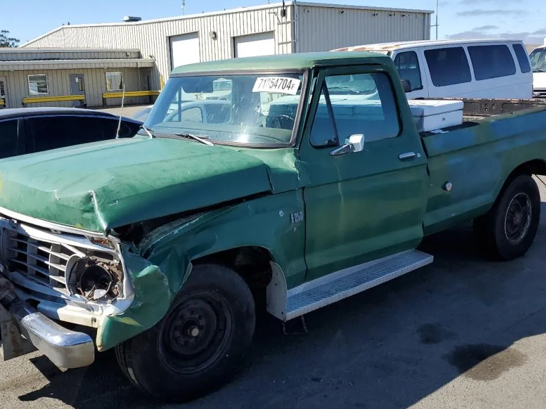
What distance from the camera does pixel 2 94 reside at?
3005 cm

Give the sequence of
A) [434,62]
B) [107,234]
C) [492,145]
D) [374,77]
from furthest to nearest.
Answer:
1. [434,62]
2. [492,145]
3. [374,77]
4. [107,234]

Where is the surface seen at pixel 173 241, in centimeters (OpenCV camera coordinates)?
(-54, 20, 317)

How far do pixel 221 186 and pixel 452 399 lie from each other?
75.9 inches

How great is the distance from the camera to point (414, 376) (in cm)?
396

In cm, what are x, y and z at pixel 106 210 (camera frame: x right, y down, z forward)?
(-86, 3, 296)

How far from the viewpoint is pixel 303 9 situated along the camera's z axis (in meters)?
24.2

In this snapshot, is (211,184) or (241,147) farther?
(241,147)

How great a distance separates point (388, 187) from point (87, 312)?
2448 mm

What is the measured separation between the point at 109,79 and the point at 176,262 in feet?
105

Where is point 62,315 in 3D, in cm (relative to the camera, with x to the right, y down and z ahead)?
(-114, 61, 311)

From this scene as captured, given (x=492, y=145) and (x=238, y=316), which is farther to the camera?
(x=492, y=145)

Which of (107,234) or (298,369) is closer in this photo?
(107,234)

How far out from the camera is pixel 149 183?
10.6 feet

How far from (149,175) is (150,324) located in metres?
0.86

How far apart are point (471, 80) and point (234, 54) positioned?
1884 centimetres

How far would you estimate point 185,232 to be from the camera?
3227 mm

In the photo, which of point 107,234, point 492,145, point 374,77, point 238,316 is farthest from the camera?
point 492,145

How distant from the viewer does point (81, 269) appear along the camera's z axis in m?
3.17

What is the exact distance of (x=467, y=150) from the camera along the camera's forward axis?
5226 millimetres

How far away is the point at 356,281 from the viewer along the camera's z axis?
14.4 ft

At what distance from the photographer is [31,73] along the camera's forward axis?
30795 millimetres

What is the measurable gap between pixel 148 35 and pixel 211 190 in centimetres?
3273
